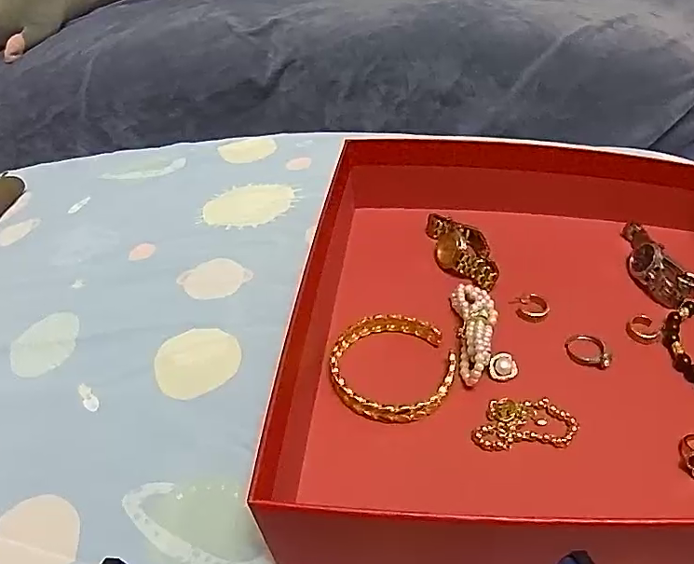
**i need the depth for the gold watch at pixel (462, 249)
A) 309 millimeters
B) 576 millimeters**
A

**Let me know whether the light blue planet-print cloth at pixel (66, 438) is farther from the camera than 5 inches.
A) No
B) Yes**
B

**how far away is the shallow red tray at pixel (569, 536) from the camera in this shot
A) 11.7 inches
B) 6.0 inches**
B

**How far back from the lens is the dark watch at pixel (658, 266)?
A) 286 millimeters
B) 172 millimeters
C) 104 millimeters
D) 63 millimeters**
A

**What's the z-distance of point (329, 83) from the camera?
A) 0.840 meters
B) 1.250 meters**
A

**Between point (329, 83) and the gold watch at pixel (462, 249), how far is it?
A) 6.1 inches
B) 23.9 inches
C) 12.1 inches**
B

